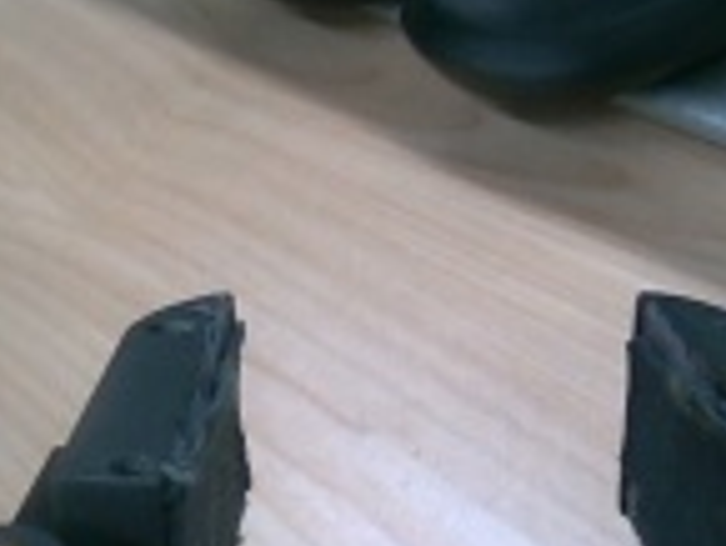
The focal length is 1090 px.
How far is pixel (182,222) from where the picture was taken, in centimeters?
31.3 cm.

Guess how far pixel (438,267) is from the lens. Answer in centimeters.
27.5 cm.

Guess how far pixel (97,288) is from the lens. Answer in centimeters.
30.3 cm.

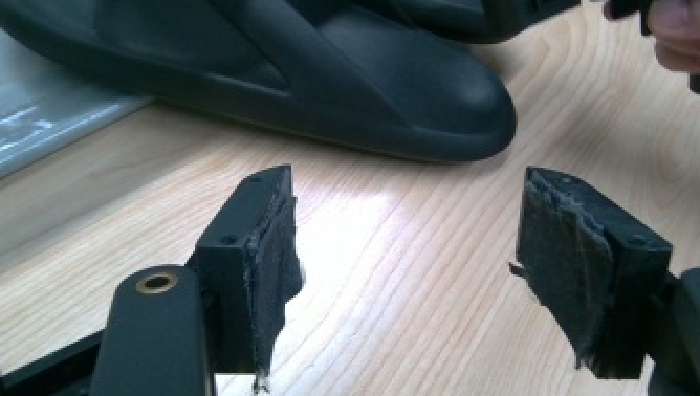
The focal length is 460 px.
How far is pixel (642,11) from where the picture was taken, in centimeters?
20.9 cm.

Guess how far pixel (288,55) is from the lens. Answer in centimeters.
20.4 cm.

Guess how far pixel (277,359) is from the lens. Answer in centimeters.
17.2 cm.

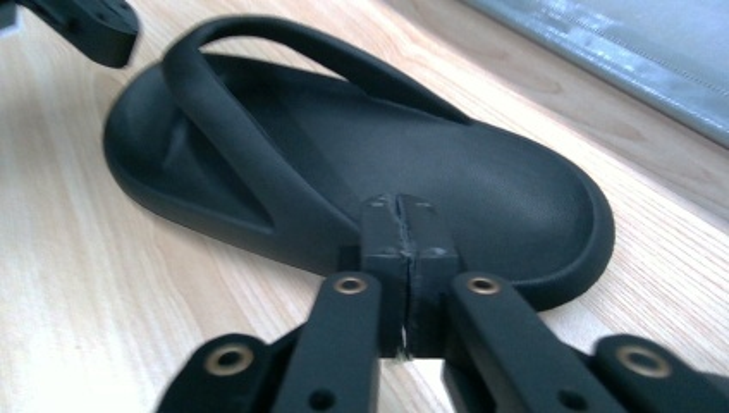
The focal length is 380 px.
How far is pixel (597,76) from where the picture was taken, in centimeters?
21.7 cm.

Guess how far pixel (50,80) is from the lens. Answer in centimeters.
29.4 cm.

Guess how far pixel (698,238) is from the lens. Answer in centimeters.
16.3 cm.

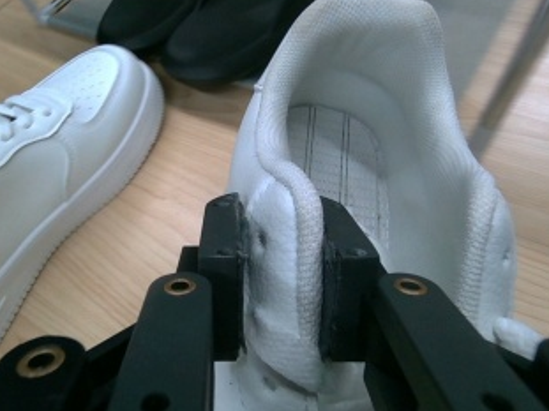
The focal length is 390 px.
How far is pixel (399,154) from where the picture was taken, in centimeters?
15.9 cm.

Guess how far pixel (406,267) is from the lens. Answer in centimeters.
15.5 cm.

Guess how far pixel (329,20) is from the lens. Answer in centimeters.
12.4 cm.

